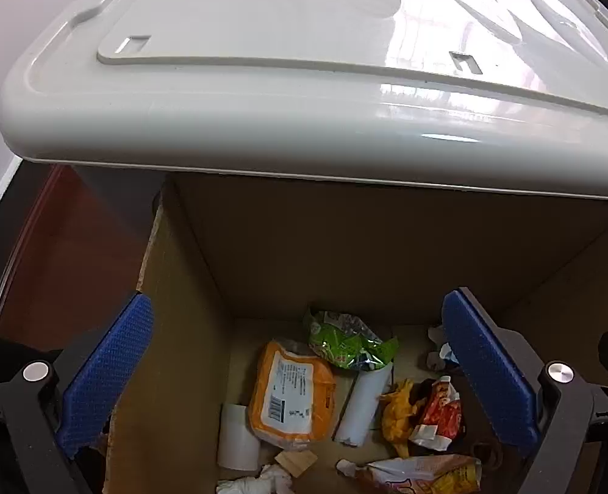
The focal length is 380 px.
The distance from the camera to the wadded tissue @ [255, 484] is 36.2 cm.
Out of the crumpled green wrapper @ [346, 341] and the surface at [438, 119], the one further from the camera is the crumpled green wrapper @ [346, 341].
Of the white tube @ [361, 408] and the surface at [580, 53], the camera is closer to the surface at [580, 53].
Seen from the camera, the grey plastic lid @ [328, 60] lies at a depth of 20.3 cm.
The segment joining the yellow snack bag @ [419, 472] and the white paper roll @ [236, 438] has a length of 20.3 cm.
